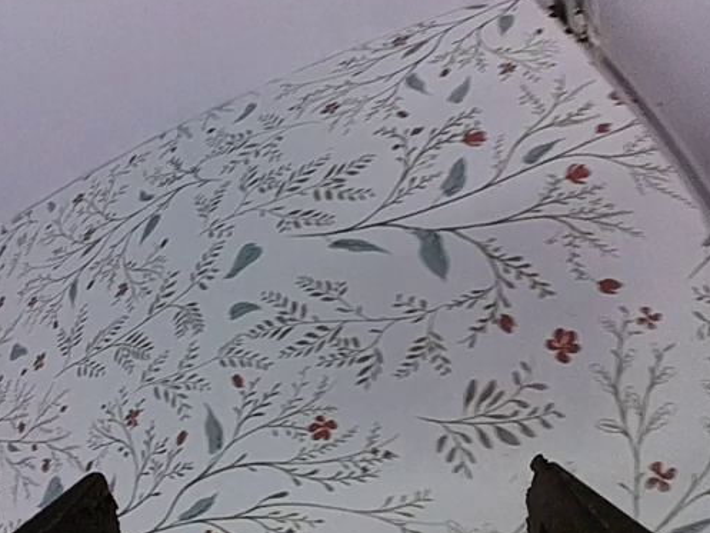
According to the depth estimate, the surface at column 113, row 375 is 31 cm from the camera.
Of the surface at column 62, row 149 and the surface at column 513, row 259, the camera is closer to the surface at column 513, row 259.
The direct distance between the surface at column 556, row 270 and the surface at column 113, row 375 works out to 29 cm.
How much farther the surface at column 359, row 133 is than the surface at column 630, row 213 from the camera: 11 cm.
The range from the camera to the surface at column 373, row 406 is 24 cm.
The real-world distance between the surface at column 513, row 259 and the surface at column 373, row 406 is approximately 11 cm.
